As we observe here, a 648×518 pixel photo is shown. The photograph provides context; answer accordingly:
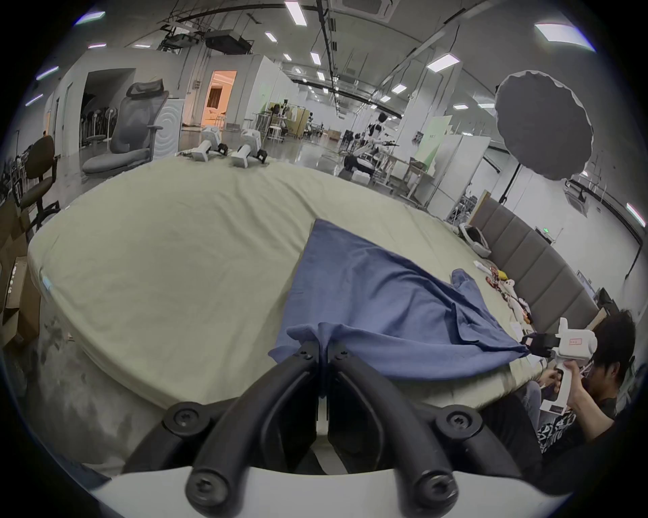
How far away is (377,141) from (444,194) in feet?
5.912

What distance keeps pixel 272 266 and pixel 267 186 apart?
16.11 inches

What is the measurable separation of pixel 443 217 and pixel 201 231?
3333 millimetres

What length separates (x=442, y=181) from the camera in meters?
3.038

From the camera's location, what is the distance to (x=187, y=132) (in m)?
3.876

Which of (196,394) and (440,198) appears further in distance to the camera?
(440,198)

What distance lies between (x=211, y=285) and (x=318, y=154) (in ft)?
17.782

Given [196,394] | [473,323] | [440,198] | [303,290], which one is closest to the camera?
[196,394]

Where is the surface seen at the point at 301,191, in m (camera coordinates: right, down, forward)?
(-0.086, -0.259, 0.689)

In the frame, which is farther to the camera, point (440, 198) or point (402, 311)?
point (440, 198)

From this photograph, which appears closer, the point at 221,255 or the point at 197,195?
the point at 221,255

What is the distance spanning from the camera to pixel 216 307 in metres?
0.242

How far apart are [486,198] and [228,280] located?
1607 millimetres

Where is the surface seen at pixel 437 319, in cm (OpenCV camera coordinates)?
(24.3, 12.8, 35.3)

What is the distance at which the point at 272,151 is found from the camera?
148.08 inches

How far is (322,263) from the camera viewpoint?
1.245 feet

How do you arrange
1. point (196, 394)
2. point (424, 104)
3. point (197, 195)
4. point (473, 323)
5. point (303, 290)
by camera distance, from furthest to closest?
point (424, 104) → point (197, 195) → point (473, 323) → point (303, 290) → point (196, 394)

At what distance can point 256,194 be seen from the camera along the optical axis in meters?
0.554

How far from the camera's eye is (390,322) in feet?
0.982

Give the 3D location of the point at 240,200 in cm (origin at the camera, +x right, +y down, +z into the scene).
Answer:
(-23.7, -16.8, 49.5)

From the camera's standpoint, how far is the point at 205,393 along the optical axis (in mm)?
152

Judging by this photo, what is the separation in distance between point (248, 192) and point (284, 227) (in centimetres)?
22.2

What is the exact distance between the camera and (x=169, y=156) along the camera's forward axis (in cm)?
68.4
